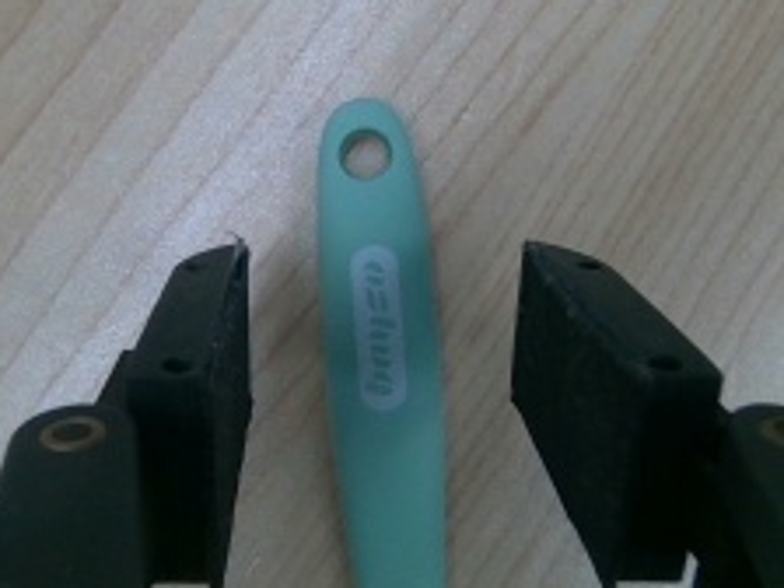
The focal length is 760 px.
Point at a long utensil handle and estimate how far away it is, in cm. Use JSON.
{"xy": [386, 421], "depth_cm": 11.0}
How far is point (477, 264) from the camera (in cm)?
11.6
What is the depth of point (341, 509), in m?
0.118
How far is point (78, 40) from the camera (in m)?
0.119
